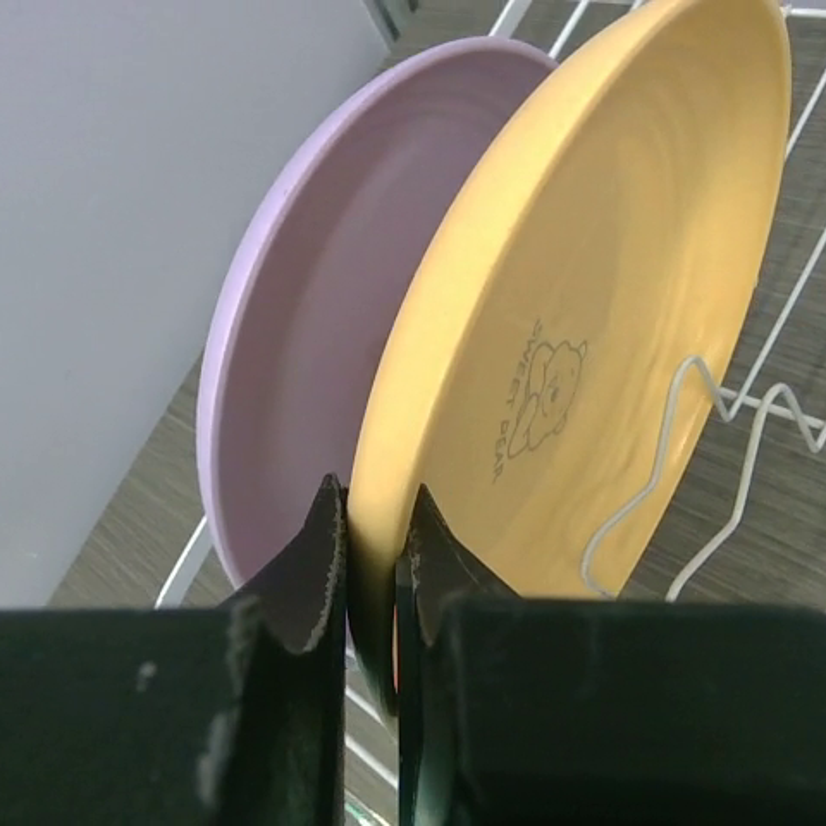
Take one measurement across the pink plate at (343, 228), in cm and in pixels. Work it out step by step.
True size ≈ 14.7 cm
Opposite edges: (210, 528), (452, 44)
Apparent size = sqrt((452 - 210)^2 + (528 - 44)^2) = 541 px
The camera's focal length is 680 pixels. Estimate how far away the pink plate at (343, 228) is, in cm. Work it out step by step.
Distance = focal length * true size / apparent size = 680 * 14.7 / 541 = 18.5 cm
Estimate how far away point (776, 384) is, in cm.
27.6
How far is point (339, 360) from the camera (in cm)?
20.4
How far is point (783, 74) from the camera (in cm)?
17.4
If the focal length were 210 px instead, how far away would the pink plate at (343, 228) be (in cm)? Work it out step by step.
Distance = focal length * true size / apparent size = 210 * 14.7 / 541 = 5.7 cm
